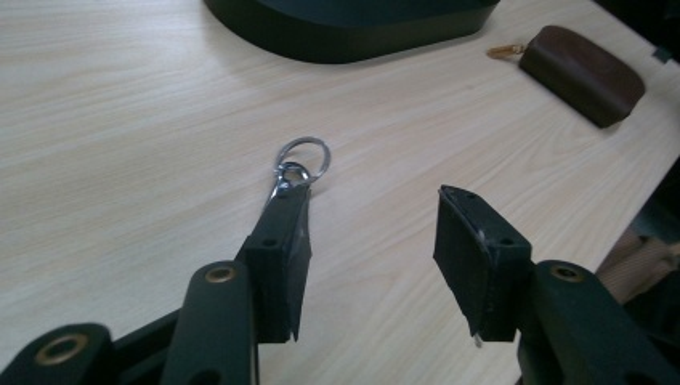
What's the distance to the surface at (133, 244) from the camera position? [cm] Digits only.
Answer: 14.1
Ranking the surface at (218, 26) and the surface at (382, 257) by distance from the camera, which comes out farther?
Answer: surface at (218, 26)
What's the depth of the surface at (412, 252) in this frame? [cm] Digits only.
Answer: 17.8
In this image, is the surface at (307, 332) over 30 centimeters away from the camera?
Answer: no
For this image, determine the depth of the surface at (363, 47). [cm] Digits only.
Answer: 24.1
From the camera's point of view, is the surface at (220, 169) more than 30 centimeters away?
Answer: no
